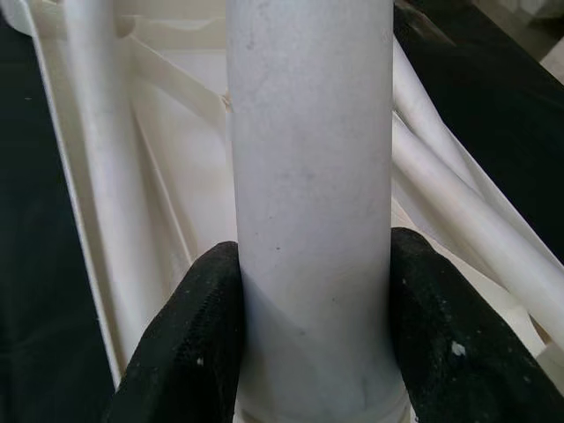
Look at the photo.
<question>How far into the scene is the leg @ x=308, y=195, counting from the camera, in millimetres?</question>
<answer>approx. 67mm</answer>
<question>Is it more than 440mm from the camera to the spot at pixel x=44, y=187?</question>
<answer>nope</answer>
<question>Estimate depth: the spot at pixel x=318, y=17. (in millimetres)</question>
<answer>approx. 64mm</answer>
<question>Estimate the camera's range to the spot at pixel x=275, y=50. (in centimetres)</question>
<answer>approx. 7cm</answer>
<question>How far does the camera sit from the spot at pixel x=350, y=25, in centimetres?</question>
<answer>approx. 6cm</answer>
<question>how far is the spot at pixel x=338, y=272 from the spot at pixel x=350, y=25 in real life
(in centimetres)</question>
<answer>approx. 5cm</answer>
